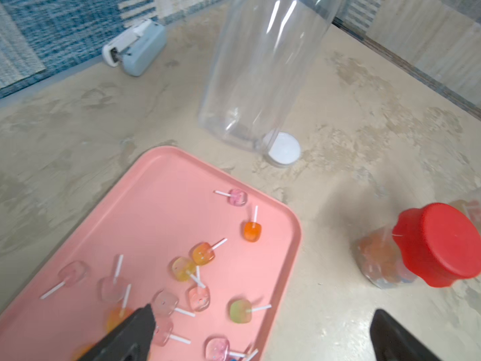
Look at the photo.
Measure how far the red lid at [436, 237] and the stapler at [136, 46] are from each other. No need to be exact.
44 centimeters
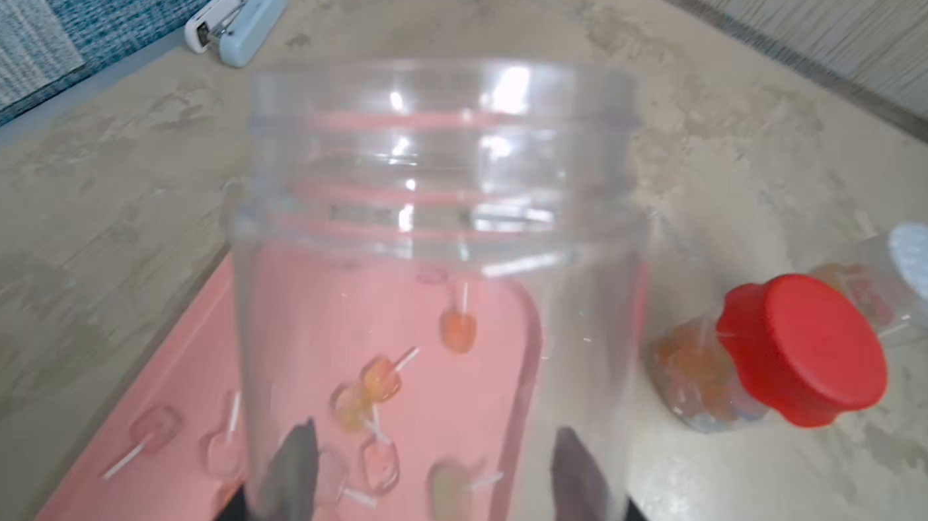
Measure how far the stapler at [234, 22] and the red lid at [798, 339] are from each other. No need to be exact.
44 centimeters
